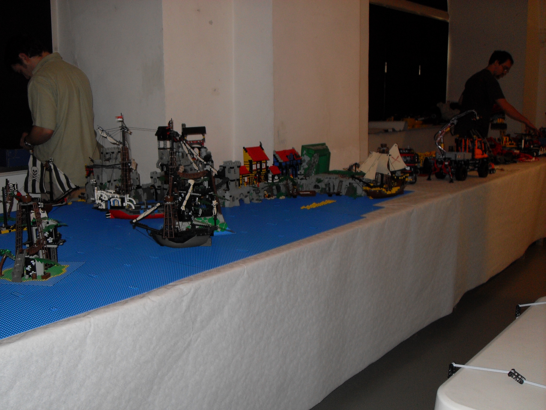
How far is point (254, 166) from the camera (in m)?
3.030
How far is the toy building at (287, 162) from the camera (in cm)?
326.5
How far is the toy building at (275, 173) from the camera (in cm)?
309.1
